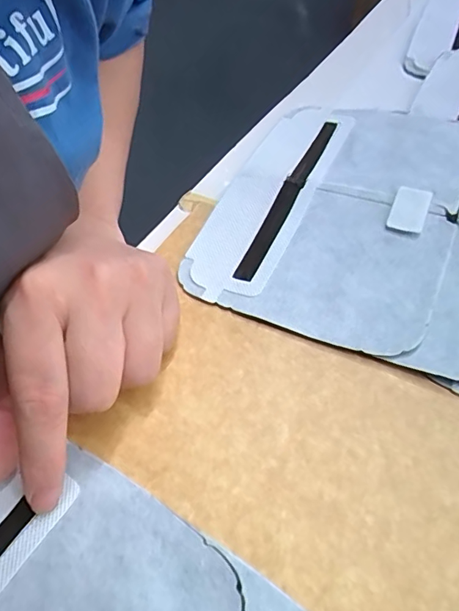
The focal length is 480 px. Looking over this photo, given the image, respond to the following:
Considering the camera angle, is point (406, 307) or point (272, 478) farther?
point (406, 307)

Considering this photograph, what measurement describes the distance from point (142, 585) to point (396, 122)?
1.067 feet

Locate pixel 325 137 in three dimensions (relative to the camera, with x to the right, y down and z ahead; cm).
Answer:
(6.6, -11.5, 33.1)

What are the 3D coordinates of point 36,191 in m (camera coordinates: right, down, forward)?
(-0.071, -0.042, 0.173)

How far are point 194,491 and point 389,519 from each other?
0.08 m

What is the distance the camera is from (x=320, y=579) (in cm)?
17.4

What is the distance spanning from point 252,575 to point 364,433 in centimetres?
7.3

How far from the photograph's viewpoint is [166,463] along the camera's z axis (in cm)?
19.8

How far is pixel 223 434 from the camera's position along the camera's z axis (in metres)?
0.20

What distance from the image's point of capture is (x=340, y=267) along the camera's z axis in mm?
255

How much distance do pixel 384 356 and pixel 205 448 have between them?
0.09m

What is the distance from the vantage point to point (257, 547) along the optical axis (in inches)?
7.09

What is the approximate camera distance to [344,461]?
0.20 meters

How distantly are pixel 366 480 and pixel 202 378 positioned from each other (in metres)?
0.08

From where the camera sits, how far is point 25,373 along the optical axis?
17.0 cm

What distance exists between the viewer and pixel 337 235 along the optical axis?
27.0 cm

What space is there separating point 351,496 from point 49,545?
119 millimetres

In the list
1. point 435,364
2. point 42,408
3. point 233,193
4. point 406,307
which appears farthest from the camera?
point 233,193

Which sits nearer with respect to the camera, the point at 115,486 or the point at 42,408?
the point at 42,408

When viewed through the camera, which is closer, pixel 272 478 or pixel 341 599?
pixel 341 599

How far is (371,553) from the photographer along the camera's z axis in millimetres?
179

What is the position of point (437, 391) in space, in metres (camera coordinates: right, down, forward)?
(0.093, 0.039, 0.217)

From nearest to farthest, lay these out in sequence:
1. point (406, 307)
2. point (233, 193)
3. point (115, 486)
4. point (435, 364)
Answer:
point (115, 486) → point (435, 364) → point (406, 307) → point (233, 193)
